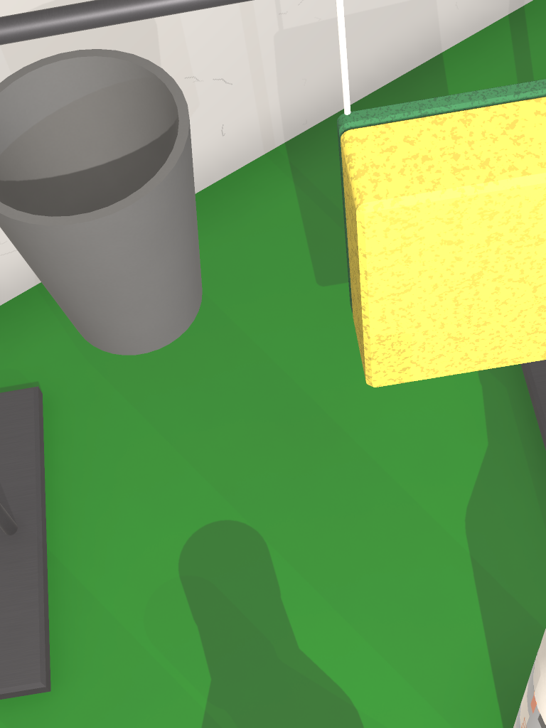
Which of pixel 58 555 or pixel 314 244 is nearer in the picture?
pixel 58 555

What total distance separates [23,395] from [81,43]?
0.598 feet

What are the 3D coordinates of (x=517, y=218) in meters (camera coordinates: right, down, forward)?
(0.072, -0.043, 0.330)

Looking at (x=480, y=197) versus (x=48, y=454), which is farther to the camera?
(x=48, y=454)

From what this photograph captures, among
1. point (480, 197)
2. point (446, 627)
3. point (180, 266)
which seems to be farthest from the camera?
point (446, 627)

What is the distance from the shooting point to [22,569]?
1.773ft

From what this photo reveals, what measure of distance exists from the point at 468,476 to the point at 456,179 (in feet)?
0.86

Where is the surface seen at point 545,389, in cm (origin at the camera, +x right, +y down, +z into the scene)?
(13.6, 1.3, 56.0)

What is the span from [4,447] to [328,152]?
0.26m

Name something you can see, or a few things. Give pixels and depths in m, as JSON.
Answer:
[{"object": "cup", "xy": [92, 161], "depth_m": 0.363}]

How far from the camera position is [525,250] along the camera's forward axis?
13.56 inches

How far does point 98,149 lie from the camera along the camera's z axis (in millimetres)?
360

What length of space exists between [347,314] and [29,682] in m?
0.25

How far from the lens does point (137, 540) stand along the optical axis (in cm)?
55.5

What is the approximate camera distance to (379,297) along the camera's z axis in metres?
0.36

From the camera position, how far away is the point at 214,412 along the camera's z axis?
0.59 metres

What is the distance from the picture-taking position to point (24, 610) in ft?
1.74

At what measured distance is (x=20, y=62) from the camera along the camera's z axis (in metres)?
0.52
